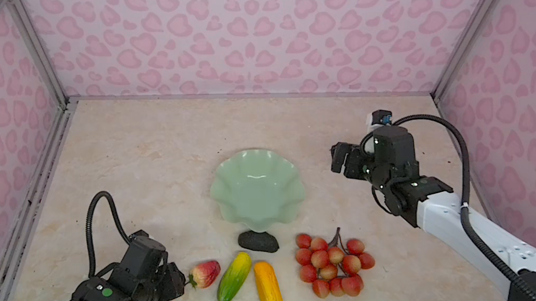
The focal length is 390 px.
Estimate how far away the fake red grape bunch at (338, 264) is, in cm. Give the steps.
Real span ≈ 17.0 cm
Edge pixels: (300, 267), (376, 261)
Span in pixels = √((376 − 300)² + (267 − 261)²) = 76 px
Distance from the camera = focal length × real span / span in pixels = 390 × 17.0 / 76 = 87.2 cm
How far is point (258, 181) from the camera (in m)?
1.021
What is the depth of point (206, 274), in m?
0.837
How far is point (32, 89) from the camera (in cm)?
111.8
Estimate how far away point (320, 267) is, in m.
0.855
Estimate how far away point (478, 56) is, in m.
1.090
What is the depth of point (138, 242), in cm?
67.0
